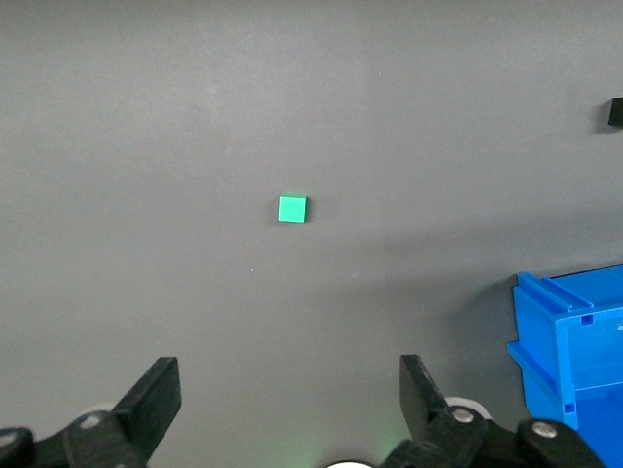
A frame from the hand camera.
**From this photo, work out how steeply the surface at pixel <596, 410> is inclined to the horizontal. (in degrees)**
86

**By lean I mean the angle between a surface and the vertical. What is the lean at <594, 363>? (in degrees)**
89

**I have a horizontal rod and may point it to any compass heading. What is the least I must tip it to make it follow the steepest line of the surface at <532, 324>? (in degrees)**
86

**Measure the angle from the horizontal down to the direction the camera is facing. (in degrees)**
78

